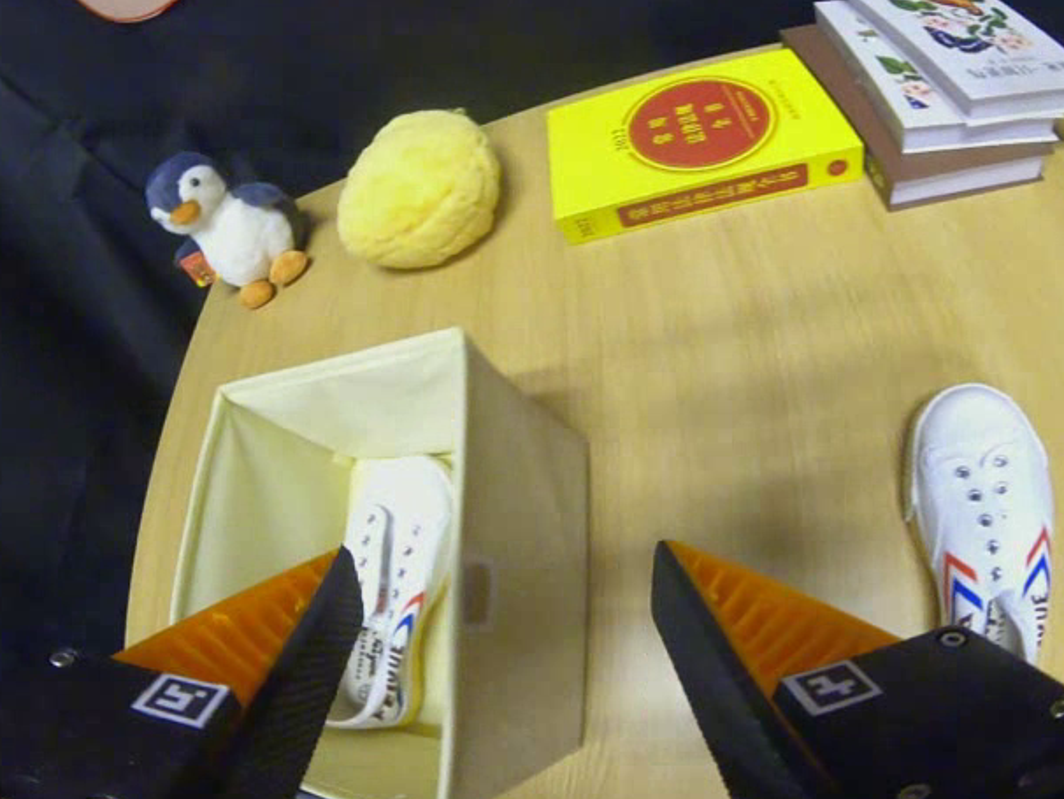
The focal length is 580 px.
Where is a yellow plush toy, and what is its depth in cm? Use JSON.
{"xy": [420, 190], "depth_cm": 49.3}
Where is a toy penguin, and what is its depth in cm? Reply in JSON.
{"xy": [241, 220], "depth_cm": 62.6}
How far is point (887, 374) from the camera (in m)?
0.316
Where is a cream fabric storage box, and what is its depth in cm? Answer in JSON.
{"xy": [413, 395], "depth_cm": 32.9}
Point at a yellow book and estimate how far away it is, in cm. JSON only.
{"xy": [726, 132], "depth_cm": 45.4}
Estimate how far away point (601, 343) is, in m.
0.438
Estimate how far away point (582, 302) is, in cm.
46.9
